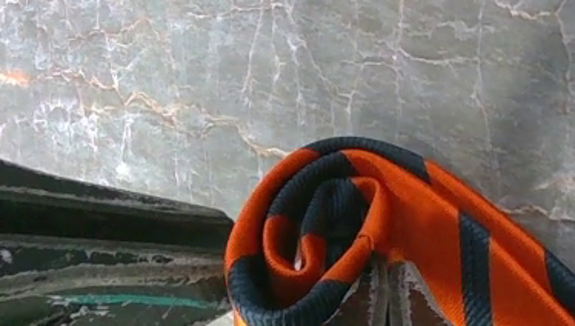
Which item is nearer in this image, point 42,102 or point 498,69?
point 498,69

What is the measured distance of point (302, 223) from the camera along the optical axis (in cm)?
14.6

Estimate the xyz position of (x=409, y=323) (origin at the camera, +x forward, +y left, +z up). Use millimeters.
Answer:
(101, -19, -25)

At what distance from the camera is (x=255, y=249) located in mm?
139

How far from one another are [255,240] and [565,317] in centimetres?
6.5

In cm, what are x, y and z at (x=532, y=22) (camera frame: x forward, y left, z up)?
(13.2, -5.0, 2.9)

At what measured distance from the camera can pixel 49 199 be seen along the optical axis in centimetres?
13.1

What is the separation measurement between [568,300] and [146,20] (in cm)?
16.7

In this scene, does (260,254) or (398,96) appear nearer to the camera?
(260,254)

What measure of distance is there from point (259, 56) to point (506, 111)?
0.08m

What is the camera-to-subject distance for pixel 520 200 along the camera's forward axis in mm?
138

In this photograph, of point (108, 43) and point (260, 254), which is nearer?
point (260, 254)

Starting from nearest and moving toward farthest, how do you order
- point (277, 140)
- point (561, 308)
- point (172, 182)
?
1. point (561, 308)
2. point (277, 140)
3. point (172, 182)

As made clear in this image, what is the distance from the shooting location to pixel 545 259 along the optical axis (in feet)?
0.43

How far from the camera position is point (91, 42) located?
26.5 centimetres

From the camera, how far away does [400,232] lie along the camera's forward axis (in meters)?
0.15

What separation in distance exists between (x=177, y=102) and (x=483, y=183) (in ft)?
0.39

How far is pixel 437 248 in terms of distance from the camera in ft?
0.46

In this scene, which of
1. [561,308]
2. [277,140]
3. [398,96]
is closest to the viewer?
[561,308]

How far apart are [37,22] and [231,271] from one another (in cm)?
19.9

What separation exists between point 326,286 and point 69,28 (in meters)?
0.19

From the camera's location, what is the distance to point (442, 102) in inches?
5.93

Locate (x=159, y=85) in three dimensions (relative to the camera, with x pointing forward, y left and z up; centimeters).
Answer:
(23.6, 4.2, 2.6)
